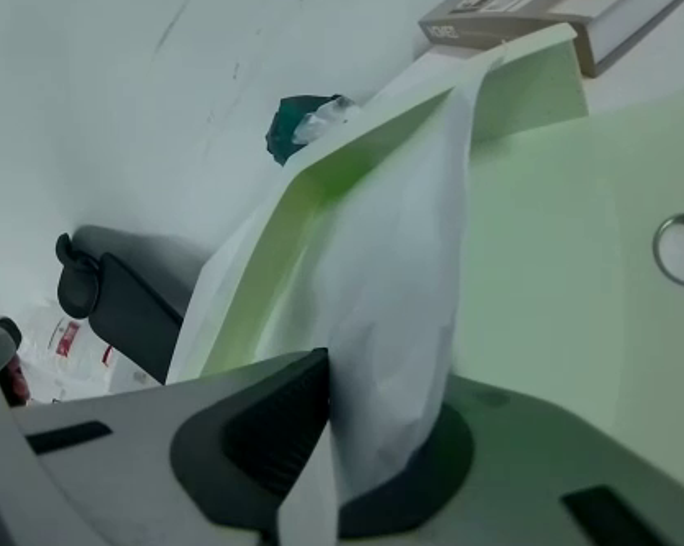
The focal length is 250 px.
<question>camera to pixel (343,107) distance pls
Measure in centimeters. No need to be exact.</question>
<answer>Its depth is about 25 centimeters.</answer>
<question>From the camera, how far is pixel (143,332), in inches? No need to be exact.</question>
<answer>Roughly 23 inches from the viewpoint.</answer>
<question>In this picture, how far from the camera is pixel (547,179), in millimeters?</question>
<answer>Roughly 101 millimeters.</answer>
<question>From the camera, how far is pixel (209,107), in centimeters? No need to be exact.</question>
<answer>33 centimeters from the camera.</answer>
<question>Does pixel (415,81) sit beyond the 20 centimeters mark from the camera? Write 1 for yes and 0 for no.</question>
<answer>1</answer>
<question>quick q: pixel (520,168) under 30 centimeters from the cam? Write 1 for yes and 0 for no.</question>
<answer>1</answer>
